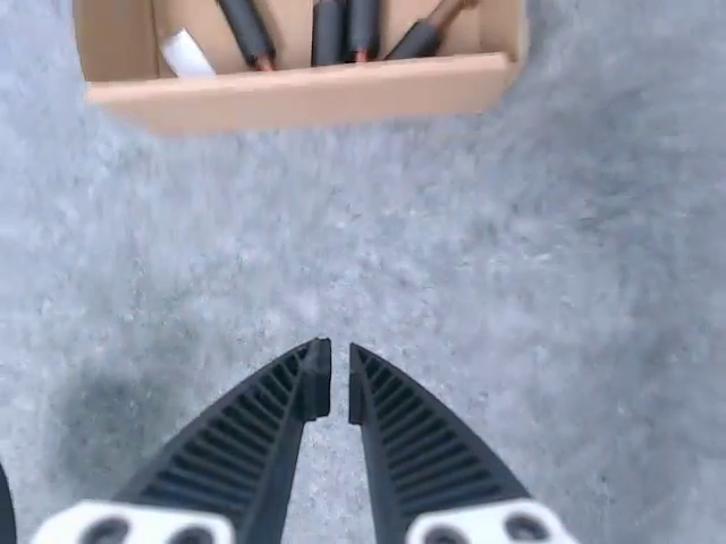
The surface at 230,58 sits 0.288 m from the camera.
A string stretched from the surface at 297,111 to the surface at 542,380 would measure 0.187 m.
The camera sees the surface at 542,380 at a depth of 0.272 m.
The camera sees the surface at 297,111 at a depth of 0.254 m.
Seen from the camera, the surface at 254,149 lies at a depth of 0.284 m.
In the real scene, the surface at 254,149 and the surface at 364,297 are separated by 0.102 m, point to point.
